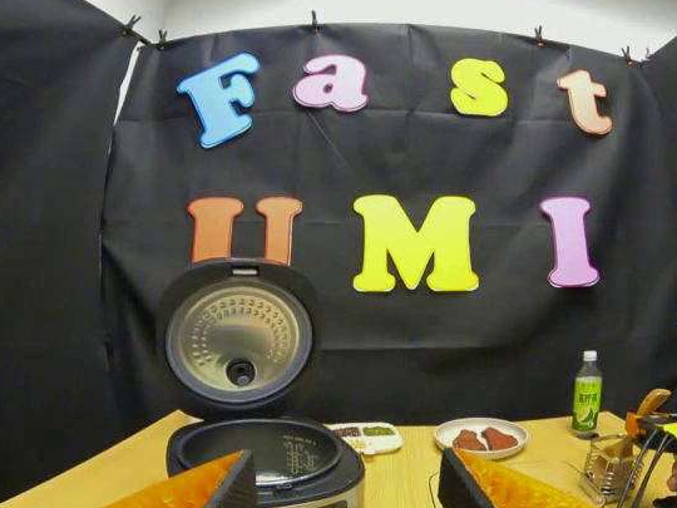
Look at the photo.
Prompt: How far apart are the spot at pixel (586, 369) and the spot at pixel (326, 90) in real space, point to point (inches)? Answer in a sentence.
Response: They're about 45.9 inches apart.

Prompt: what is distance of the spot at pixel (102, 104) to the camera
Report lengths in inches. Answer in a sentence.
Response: I'd estimate 42.3 inches.

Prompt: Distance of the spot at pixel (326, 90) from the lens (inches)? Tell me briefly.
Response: Depth: 47.6 inches.

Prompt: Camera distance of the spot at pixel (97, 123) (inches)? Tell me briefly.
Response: Around 41.9 inches.

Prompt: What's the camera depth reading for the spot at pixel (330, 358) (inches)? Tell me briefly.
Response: Approximately 41.8 inches.

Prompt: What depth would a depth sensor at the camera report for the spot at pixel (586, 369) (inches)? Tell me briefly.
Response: About 28.2 inches.

